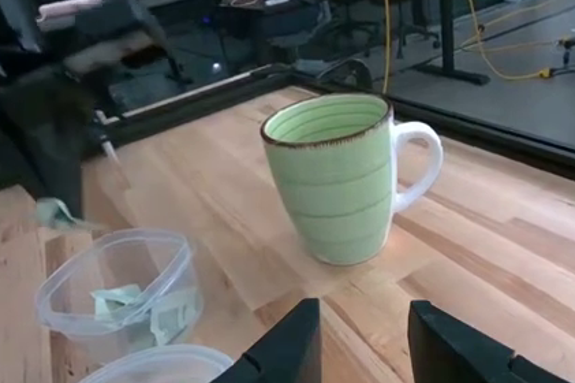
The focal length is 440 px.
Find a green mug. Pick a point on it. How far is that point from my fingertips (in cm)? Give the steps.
Where the fingertips would meet: at (371, 316), depth: about 10.9 cm
Green mug: at (335, 178), depth: about 28.2 cm
Forward = object depth - fingertip depth = 28.2 - 10.9 = 17.3 cm
Right of the fingertips: about -0.6 cm
Down from the fingertips: about -5.8 cm
Distance = sqrt(forward^2 + right^2 + down^2) = sqrt(17.3^2 + (-0.6)^2 + (-5.8)^2) = 18.3 cm
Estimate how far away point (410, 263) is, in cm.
31.7
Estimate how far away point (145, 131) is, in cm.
67.1
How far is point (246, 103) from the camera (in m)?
0.71
